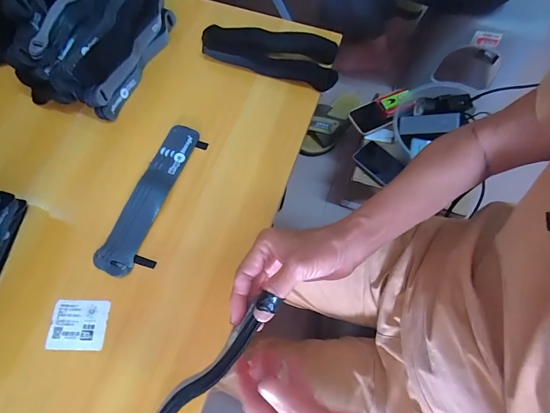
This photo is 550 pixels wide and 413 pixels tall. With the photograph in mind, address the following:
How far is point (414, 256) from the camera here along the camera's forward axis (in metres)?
0.427

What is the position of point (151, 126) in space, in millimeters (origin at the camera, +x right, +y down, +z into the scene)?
(-251, -162, 646)

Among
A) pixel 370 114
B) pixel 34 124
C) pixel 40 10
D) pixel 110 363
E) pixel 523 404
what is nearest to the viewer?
pixel 523 404

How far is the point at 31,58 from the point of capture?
39.3 centimetres

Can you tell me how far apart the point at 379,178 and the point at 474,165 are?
0.422 metres

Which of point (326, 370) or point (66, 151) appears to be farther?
point (66, 151)

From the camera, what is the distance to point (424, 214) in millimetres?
336

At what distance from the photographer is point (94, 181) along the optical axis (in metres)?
0.669

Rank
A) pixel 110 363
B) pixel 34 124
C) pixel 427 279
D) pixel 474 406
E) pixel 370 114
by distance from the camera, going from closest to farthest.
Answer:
pixel 474 406 < pixel 110 363 < pixel 427 279 < pixel 34 124 < pixel 370 114

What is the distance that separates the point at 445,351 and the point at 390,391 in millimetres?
108

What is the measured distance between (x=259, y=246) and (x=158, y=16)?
0.379 metres

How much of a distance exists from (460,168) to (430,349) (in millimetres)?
198

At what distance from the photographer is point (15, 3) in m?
0.397

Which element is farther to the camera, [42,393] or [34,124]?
[34,124]

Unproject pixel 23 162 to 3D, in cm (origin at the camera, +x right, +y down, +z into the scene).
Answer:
(-47.6, -8.3, 60.3)

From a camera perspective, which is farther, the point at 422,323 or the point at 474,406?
the point at 422,323

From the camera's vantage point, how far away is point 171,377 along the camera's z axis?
0.333 metres

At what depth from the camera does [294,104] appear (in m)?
0.446

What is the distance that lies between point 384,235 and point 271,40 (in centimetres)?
32.3

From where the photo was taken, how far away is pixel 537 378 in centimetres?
22.5

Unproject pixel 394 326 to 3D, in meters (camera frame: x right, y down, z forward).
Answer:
(0.157, 0.159, 0.421)

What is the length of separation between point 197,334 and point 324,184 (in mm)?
652

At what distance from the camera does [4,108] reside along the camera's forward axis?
557mm
